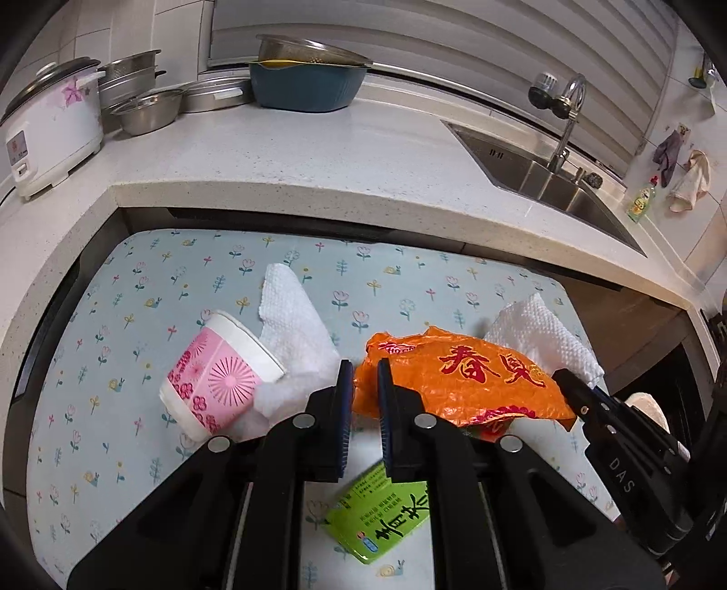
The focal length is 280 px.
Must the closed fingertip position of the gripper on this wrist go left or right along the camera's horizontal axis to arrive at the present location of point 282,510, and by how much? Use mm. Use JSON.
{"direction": "left", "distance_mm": 17}

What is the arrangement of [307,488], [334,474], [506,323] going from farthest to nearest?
1. [506,323]
2. [307,488]
3. [334,474]

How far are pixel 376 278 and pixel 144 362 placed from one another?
0.830 ft

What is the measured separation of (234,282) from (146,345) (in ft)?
0.374

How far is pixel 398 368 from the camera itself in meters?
0.127

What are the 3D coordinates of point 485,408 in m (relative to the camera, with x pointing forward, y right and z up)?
(0.112, 0.055, -0.052)

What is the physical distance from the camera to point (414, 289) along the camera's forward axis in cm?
29.9

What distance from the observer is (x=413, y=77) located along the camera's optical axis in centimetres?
63.1

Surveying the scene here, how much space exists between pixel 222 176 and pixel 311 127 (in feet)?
0.725

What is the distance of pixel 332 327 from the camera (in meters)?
0.252

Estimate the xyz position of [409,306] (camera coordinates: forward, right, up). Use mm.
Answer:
(283, 46, -12)

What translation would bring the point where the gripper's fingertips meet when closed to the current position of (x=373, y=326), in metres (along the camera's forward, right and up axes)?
(0.130, 0.008, 0.006)

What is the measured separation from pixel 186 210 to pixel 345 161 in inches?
8.51

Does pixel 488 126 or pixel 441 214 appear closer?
pixel 441 214

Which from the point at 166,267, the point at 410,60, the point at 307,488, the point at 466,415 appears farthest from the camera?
the point at 410,60

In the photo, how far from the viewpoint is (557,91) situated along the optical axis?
14.98 inches

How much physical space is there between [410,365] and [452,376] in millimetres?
22

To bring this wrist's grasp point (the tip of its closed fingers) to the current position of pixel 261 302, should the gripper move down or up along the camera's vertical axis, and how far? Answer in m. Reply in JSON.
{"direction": "up", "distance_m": 0.027}

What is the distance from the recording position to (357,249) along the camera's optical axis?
327mm

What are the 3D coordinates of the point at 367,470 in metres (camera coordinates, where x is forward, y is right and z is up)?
(0.174, 0.002, -0.128)

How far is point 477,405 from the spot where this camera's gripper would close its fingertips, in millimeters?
57

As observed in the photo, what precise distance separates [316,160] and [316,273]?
15.2 cm

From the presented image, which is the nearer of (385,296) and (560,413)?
(560,413)

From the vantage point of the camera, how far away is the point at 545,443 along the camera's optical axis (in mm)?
198

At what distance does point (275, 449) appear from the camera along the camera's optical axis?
63 millimetres

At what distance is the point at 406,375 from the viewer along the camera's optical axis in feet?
0.410

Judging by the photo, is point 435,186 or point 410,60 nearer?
point 435,186
